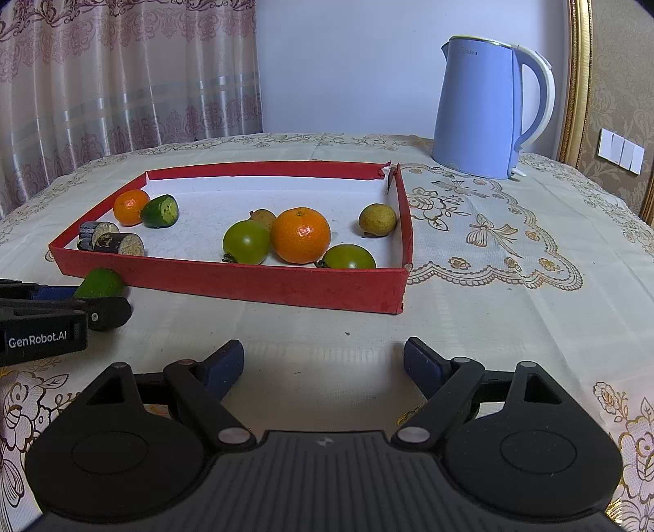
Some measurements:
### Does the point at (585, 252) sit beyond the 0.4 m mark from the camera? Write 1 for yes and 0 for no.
0

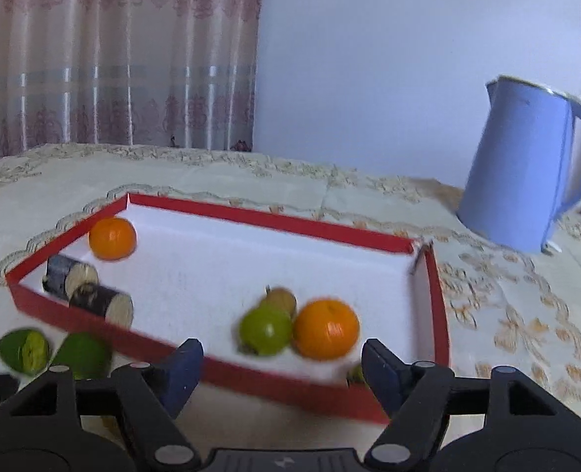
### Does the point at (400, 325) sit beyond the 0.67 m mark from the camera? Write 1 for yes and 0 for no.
0

